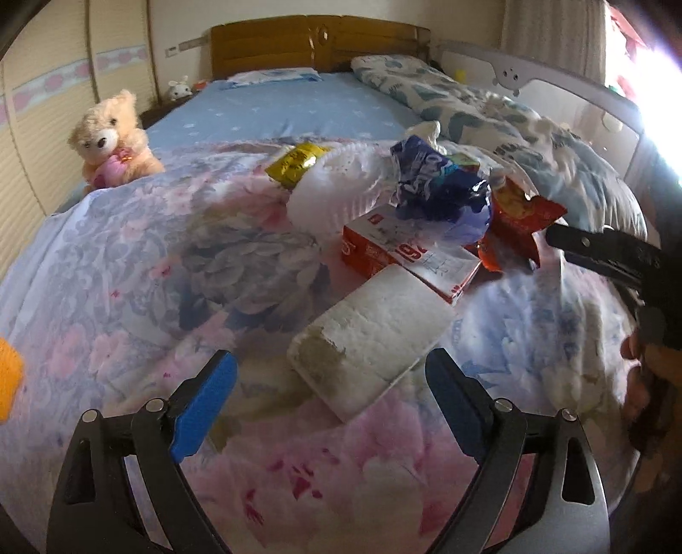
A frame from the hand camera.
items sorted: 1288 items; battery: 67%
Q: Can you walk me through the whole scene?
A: This is a bedroom seen from just behind a black two-jawed gripper, with a heap of wrappers, a red and white box and a whitish block-shaped item on a floral cover. A fluffy teddy bear sits at the left edge of the bed, and a hand holds a black device on the right. Further back are a wooden headboard, blue bedding and a white bed rail, with bright light coming in at the right.
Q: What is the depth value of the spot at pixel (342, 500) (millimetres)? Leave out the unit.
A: 92
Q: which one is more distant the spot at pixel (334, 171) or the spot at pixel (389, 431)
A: spot at pixel (334, 171)
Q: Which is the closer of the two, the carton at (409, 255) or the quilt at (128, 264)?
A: carton
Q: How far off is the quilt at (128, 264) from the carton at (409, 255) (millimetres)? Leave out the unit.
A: 237
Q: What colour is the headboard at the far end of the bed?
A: Brown
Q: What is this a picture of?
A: A gripper's two jaws reach toward a pile of crumpled wrappers and packaging on a flowery bedspread, with a teddy bear sitting off to the left.
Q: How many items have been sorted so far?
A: 1288 items
